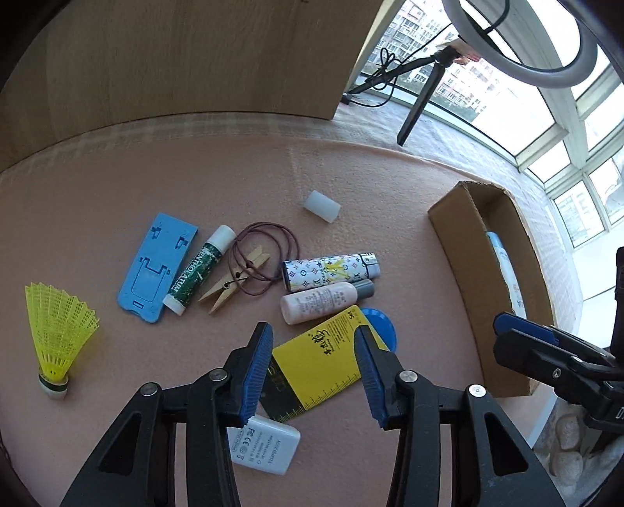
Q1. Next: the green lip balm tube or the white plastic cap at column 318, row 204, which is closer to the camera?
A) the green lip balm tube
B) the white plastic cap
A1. A

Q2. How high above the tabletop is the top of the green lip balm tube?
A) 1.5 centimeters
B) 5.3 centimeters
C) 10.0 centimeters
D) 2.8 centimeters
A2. A

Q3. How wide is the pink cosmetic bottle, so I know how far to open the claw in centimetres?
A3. 2.1 centimeters

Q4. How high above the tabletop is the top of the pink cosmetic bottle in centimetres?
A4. 1.9 centimeters

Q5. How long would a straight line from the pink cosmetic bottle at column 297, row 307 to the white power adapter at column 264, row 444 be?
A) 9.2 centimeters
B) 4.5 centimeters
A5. A

